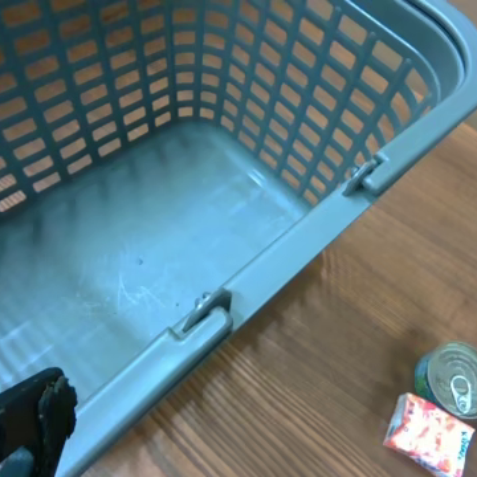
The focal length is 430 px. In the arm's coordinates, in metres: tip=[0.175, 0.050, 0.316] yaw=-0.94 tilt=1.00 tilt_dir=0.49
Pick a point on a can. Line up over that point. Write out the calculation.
Can: pixel (453, 372)
Spot straight below the gripper: (208, 463)
Gap right in the image ~ 0.235 m
Gap up in the image ~ 0.082 m
Image right, in the arm's axes = (cos(yaw), sin(yaw)) = (cos(-0.94), sin(-0.94)) = (0.590, -0.808)
Image up, in the arm's axes = (-sin(yaw), cos(yaw)) = (0.808, 0.590)
Move = gap right * image right + gap up * image up = 0.235 * (0.590, -0.808) + 0.082 * (0.808, 0.590) = (0.205, -0.141) m
New position = tip + move = (0.175, 0.050) + (0.205, -0.141) = (0.380, -0.091) m
Distance to move = sqrt(0.205**2 + (-0.141)**2) = 0.249 m
Lined up already (within 0.02 m)? 0.249 >= 0.02, so no
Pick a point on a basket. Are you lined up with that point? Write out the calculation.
Basket: pixel (133, 150)
Spot straight below the gripper: (208, 463)
Gap right in the image ~ -0.113 m
Gap up in the image ~ 0.304 m
Image right, in the arm's axes = (cos(yaw), sin(yaw)) = (cos(-0.94), sin(-0.94)) = (0.590, -0.808)
Image up, in the arm's axes = (-sin(yaw), cos(yaw)) = (0.808, 0.590)
Move = gap right * image right + gap up * image up = -0.113 * (0.590, -0.808) + 0.304 * (0.808, 0.590) = (0.179, 0.271) m
New position = tip + move = (0.175, 0.050) + (0.179, 0.271) = (0.354, 0.321) m
Distance to move = sqrt(0.179**2 + 0.271**2) = 0.325 m
Lined up (within 0.02 m)? 0.325 >= 0.02, so no
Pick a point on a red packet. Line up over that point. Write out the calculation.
Red packet: pixel (429, 436)
Spot straight below the gripper: (208, 463)
Gap right in the image ~ 0.199 m
Gap up in the image ~ 0.023 m
Image right, in the arm's axes = (cos(yaw), sin(yaw)) = (cos(-0.94), sin(-0.94)) = (0.590, -0.808)
Image up, in the arm's axes = (-sin(yaw), cos(yaw)) = (0.808, 0.590)
Move = gap right * image right + gap up * image up = 0.199 * (0.590, -0.808) + 0.023 * (0.808, 0.590) = (0.136, -0.147) m
New position = tip + move = (0.175, 0.050) + (0.136, -0.147) = (0.311, -0.097) m
Distance to move = sqrt(0.136**2 + (-0.147)**2) = 0.200 m
Lined up already (within 0.02 m)? 0.200 >= 0.02, so no
